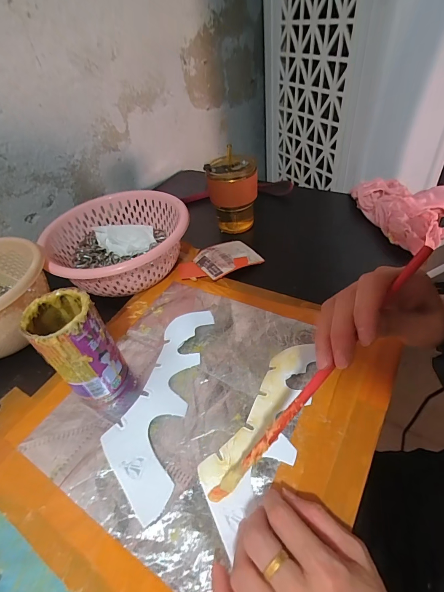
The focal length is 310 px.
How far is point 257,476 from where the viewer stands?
0.28 metres

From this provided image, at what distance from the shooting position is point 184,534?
258 millimetres

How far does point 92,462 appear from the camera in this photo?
0.30 meters

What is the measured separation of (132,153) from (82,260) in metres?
0.28

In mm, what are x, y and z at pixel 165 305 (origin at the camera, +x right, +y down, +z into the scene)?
(-83, 13, 463)

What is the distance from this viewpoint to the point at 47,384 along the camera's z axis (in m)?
0.39

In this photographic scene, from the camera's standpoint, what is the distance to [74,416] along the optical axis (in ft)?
1.15

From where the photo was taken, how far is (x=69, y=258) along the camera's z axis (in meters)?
0.53

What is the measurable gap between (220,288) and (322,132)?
521 millimetres

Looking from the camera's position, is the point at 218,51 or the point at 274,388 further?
the point at 218,51

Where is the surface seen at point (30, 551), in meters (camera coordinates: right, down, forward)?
(-0.159, 0.213, 0.261)

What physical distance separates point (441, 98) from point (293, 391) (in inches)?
25.82

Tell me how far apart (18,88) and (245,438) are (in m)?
0.59

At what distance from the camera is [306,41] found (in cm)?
65.1

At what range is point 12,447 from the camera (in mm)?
330

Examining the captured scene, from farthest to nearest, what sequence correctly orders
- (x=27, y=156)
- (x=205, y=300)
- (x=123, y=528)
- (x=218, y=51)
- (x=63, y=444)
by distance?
(x=218, y=51), (x=27, y=156), (x=205, y=300), (x=63, y=444), (x=123, y=528)

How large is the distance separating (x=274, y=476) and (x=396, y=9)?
74.4 centimetres

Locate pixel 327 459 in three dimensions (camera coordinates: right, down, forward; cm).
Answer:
(9.7, 15.0, 28.9)

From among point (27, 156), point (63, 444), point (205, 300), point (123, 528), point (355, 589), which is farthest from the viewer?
point (27, 156)

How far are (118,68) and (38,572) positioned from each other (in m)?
0.73

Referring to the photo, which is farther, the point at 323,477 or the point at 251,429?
the point at 251,429

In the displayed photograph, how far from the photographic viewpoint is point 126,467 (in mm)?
294

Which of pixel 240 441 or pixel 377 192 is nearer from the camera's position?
pixel 240 441
